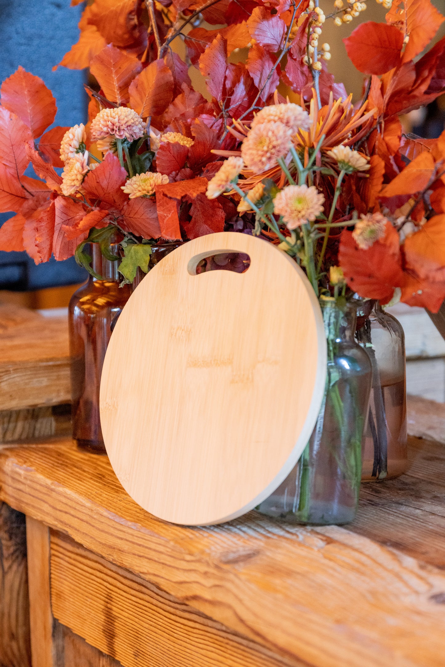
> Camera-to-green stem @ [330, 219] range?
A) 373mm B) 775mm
B) 775mm
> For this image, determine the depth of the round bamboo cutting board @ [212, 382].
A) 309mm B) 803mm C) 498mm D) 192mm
B) 803mm
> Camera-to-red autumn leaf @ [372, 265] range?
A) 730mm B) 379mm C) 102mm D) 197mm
A) 730mm
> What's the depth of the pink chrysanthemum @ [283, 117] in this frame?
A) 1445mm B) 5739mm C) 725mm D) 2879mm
C) 725mm
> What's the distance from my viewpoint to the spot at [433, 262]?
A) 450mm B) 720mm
B) 720mm
